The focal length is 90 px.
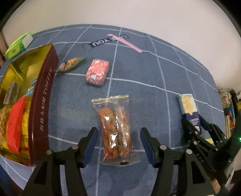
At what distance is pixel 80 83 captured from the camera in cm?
16.0

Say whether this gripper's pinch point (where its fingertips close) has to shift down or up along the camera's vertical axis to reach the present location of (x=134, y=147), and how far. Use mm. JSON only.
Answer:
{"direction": "down", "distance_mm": 33}

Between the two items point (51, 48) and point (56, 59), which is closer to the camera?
point (51, 48)

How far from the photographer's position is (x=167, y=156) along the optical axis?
59 millimetres

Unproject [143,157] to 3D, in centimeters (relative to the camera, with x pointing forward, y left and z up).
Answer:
(12.8, -3.9, -8.7)

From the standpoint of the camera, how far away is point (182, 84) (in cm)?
21.3

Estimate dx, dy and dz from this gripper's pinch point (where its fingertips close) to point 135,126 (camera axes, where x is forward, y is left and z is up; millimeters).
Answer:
(16, -27, -2)

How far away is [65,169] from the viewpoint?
0.045m

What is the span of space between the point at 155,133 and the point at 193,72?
0.314 meters

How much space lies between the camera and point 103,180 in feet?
0.341

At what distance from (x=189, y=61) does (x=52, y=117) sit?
1.671ft

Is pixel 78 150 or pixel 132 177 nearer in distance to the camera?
pixel 78 150

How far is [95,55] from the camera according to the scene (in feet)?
0.636

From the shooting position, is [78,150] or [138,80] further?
[138,80]

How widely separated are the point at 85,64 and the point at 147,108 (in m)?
0.158

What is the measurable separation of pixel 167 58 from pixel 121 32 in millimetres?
187

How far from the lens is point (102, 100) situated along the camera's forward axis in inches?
5.58

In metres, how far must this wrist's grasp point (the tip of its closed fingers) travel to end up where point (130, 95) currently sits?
0.065

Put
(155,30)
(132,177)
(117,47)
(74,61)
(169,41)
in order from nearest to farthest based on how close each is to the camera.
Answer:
(132,177)
(74,61)
(117,47)
(155,30)
(169,41)

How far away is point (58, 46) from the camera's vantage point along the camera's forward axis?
19.2cm

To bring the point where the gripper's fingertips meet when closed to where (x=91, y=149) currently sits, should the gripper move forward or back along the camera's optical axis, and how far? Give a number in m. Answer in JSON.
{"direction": "back", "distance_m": 0.050}

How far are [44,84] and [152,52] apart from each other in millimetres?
292

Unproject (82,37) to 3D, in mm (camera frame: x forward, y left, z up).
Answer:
(221, 115, 213)

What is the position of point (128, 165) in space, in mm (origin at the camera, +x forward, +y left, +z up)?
(120, -15, -95)

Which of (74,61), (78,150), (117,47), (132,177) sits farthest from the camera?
(117,47)

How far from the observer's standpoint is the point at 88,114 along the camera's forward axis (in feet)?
0.466

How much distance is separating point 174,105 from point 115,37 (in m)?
0.264
